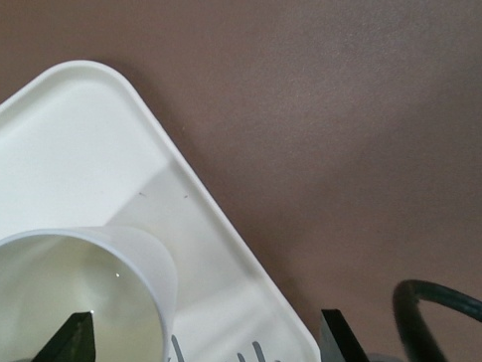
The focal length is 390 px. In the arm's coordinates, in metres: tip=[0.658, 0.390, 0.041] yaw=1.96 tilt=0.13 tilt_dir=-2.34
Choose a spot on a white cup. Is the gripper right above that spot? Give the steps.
White cup: at (38, 276)
Going straight down, the gripper lands at: (215, 289)
Error right in the image: about -0.081 m
Error up in the image: about 0.014 m
Image right, in the arm's axes = (cos(yaw), sin(yaw)) = (cos(1.96), sin(1.96)) = (-0.379, 0.925)
Image up, in the arm's axes = (-sin(yaw), cos(yaw)) = (-0.925, -0.379)
Move = error right * image right + error up * image up = -0.081 * (-0.379, 0.925) + 0.014 * (-0.925, -0.379) = (0.018, -0.080) m
Goal = tip + move = (0.658, 0.390) + (0.018, -0.080) = (0.676, 0.310) m
Distance to move = sqrt(0.018^2 + (-0.080)^2) = 0.082 m
Lined up (within 0.02 m)? 0.082 >= 0.02, so no
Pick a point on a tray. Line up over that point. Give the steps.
Tray: at (74, 152)
Going straight down, the gripper lands at: (215, 289)
Error right in the image: about -0.075 m
Error up in the image: about 0.074 m
Image right, in the arm's axes = (cos(yaw), sin(yaw)) = (cos(1.96), sin(1.96)) = (-0.379, 0.925)
Image up, in the arm's axes = (-sin(yaw), cos(yaw)) = (-0.925, -0.379)
Move = error right * image right + error up * image up = -0.075 * (-0.379, 0.925) + 0.074 * (-0.925, -0.379) = (-0.040, -0.097) m
Goal = tip + move = (0.658, 0.390) + (-0.040, -0.097) = (0.618, 0.293) m
Distance to move = sqrt((-0.040)^2 + (-0.097)^2) = 0.105 m
Lined up before moving (within 0.02 m)? 0.105 >= 0.02, so no
